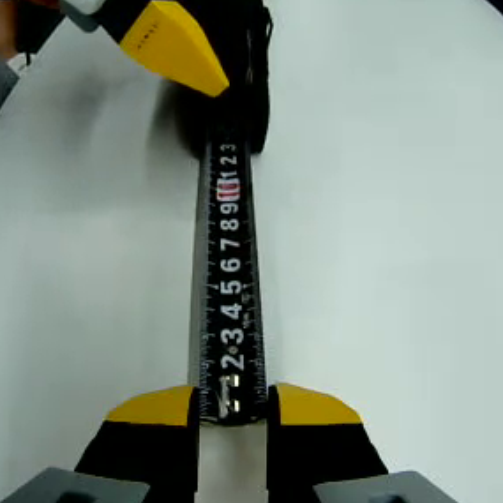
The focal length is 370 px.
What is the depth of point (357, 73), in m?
0.245
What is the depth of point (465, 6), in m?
0.321
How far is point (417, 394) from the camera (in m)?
0.128
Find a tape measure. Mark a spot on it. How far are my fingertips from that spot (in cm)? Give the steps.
Where the fingertips would meet: pixel (245, 369), depth ≈ 12.5 cm
Tape measure: pixel (232, 341), depth ≈ 11.8 cm
Ahead = object depth - fingertip depth = 11.8 - 12.5 = -0.7 cm
Right of the fingertips ≈ -0.5 cm
Down from the fingertips ≈ -1.4 cm
Total distance = √(ahead² + right² + down²) = √((-0.7)² + (-0.5)² + (-1.4)²) = 1.6 cm
